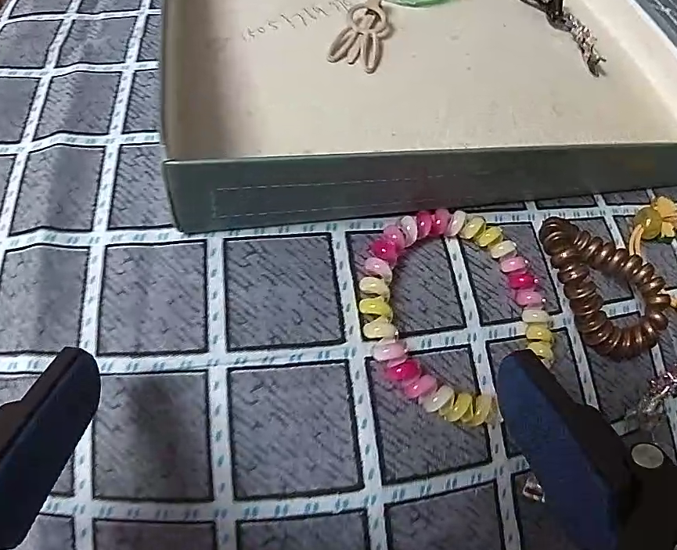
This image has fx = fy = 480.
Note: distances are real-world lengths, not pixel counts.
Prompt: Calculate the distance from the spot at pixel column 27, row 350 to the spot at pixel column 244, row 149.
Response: 0.099 meters

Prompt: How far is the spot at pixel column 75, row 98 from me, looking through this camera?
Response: 0.166 meters

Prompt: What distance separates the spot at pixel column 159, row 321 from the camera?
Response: 0.135 meters

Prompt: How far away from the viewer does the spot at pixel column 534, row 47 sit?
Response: 0.225 meters

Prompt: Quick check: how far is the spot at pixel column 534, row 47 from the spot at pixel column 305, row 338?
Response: 0.201 meters

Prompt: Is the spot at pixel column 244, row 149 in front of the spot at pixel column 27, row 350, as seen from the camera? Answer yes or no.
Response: no

